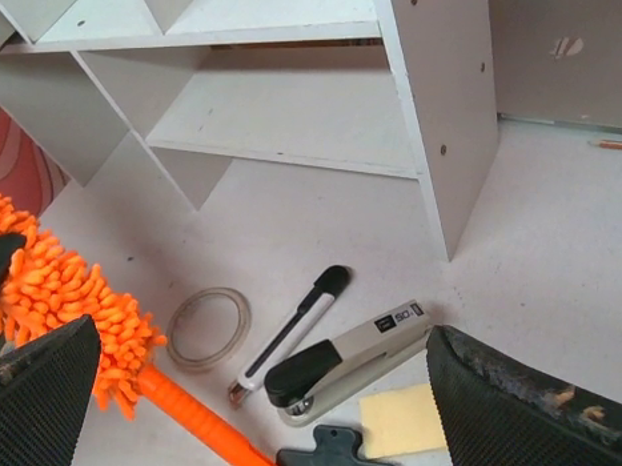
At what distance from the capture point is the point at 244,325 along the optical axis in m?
0.518

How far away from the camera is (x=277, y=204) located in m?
0.616

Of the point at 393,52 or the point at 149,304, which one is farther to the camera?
the point at 149,304

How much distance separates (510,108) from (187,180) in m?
0.365

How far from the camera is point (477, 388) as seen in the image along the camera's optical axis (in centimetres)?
11.5

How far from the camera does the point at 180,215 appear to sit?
0.666 meters

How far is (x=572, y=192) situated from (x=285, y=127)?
0.265 meters

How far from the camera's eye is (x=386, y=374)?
0.443 m

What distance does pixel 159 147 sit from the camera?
1.859ft

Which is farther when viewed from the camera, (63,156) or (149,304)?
(63,156)

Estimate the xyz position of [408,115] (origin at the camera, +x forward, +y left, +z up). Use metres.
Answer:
(0.367, -0.065, 0.079)

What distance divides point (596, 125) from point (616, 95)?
0.041 meters

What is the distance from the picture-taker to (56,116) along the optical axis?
73.2cm

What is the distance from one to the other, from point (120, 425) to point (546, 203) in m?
0.457

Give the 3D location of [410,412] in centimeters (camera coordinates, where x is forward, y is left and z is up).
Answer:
(41.1, -7.8, -14.1)

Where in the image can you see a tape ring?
(208, 325)

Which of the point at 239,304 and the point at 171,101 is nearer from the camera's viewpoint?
the point at 239,304

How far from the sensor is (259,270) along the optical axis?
563 mm
